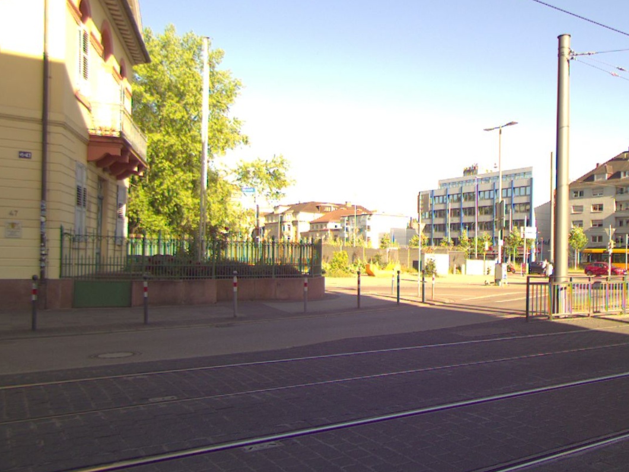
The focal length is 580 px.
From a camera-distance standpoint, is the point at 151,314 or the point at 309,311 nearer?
the point at 151,314

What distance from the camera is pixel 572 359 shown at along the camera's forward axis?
23.9 feet

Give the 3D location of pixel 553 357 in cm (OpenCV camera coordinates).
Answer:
(315, 154, 733)

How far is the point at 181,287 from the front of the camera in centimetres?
1608

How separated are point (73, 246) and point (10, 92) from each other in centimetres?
398

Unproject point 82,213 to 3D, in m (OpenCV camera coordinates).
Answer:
(-6.45, -0.60, 17.55)

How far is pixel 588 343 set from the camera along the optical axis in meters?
8.75

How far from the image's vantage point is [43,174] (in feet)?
48.6

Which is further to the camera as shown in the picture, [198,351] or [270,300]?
[270,300]

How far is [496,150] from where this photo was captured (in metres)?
32.7

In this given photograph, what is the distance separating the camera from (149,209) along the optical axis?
57165 mm

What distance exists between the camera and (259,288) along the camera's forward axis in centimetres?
1754

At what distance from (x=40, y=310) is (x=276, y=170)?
47.9 metres

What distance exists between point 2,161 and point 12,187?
0.58 meters

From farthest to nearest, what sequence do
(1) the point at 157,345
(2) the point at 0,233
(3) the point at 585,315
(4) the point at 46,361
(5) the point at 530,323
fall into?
(2) the point at 0,233 → (3) the point at 585,315 → (5) the point at 530,323 → (1) the point at 157,345 → (4) the point at 46,361

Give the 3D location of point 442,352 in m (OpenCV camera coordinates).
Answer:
(1.81, 1.58, 8.07)

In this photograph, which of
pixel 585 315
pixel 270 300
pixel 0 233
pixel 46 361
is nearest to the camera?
pixel 46 361

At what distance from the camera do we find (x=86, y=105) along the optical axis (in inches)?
694

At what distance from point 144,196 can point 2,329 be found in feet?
163

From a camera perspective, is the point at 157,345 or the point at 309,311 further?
the point at 309,311

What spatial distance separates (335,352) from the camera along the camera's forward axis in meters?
8.05

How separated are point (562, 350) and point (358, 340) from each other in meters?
3.07

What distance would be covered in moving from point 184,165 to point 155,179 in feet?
15.2
